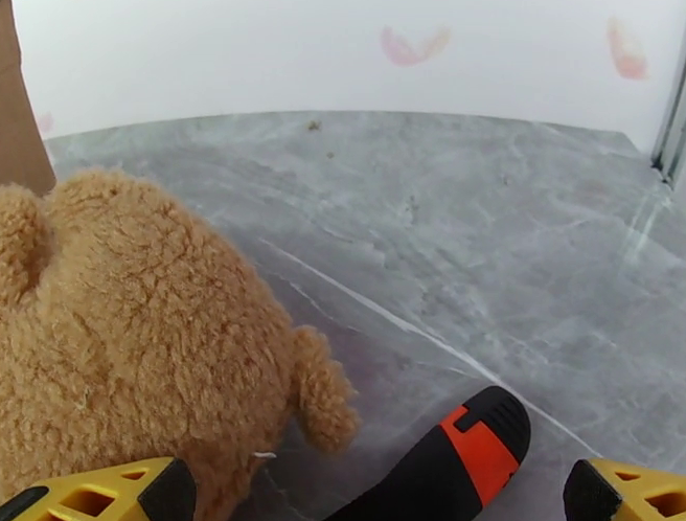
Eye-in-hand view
[request] What's the distance from my viewpoint to pixel 44,66? Use inches.
[reply] 16.0
[request] Report the depth value at pixel 37,302. Use inches.
[reply] 3.7
[request] Which is more close to camera, pixel 614,323 or pixel 47,327?
[reply] pixel 47,327
[request] How far back from the lens is pixel 218,53? Use inches.
[reply] 15.9
[request] Find the difference in distance from the camera, pixel 107,139 versus pixel 449,458. Use inches.
[reply] 11.2
